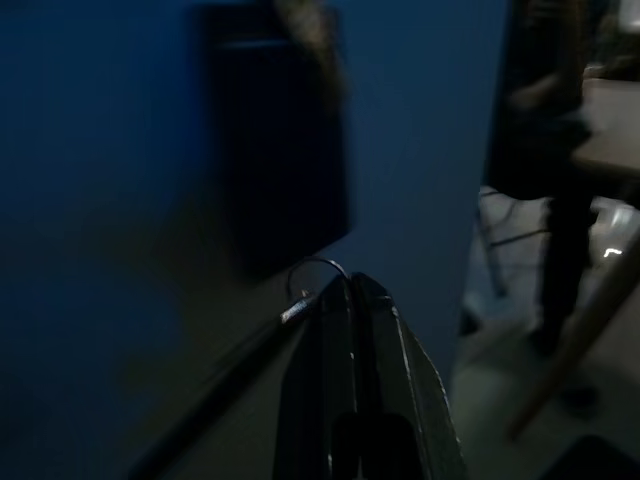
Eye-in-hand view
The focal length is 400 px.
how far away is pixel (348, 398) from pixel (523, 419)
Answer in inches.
36.4 inches
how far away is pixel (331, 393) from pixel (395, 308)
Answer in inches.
1.1 inches
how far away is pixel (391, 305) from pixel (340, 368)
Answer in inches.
0.9 inches
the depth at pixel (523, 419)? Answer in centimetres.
81.5 centimetres
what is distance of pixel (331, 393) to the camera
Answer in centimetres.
6.9 centimetres
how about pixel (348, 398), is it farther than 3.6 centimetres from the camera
Yes
